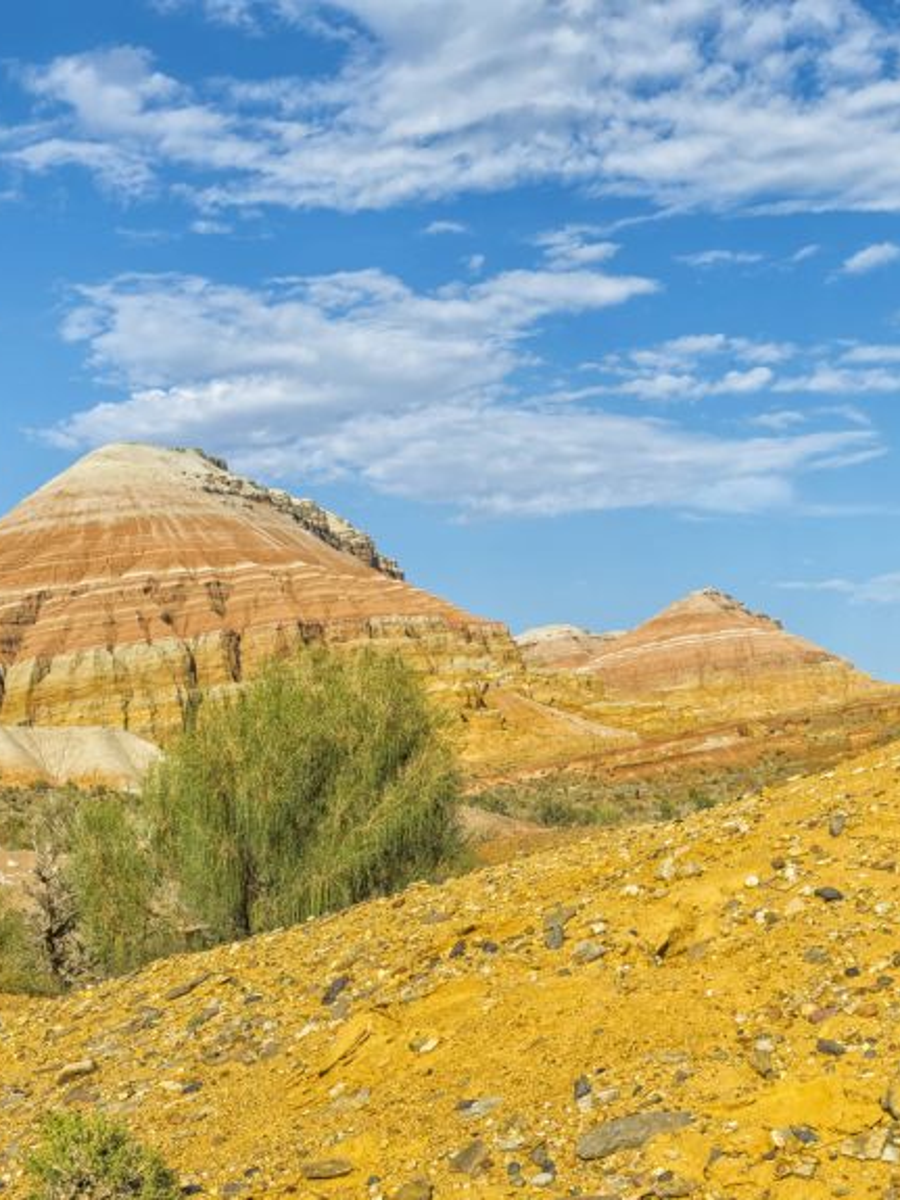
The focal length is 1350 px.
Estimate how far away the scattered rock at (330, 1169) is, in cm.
789.3
